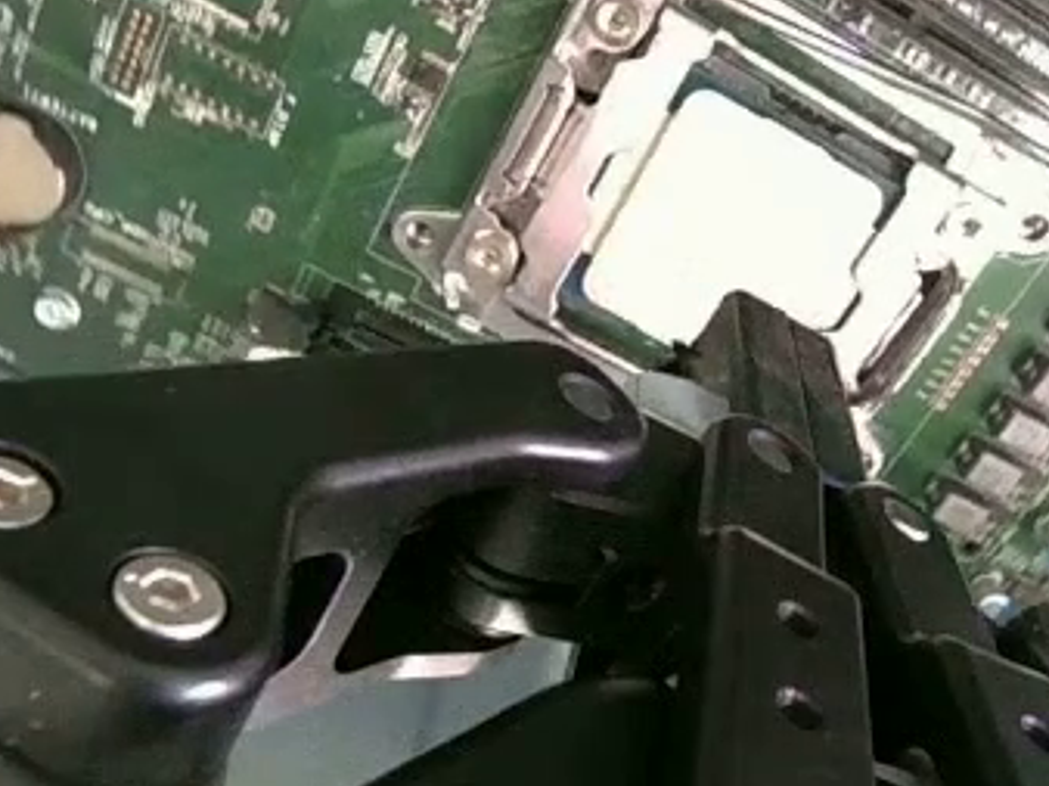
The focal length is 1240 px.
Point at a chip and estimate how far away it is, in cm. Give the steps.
Location: (737, 219)
Endpoints: (634, 184), (848, 303)
Size in pixels = √((848 − 634)² + (303 − 184)²) = 245 px
Physical size ≈ 4.3 cm
Distance = focal length × physical size ÷ size in pixels = 1240 × 4.3 ÷ 245 = 21.8 cm
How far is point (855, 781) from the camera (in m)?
0.078
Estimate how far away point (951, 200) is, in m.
0.209
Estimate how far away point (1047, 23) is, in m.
0.200
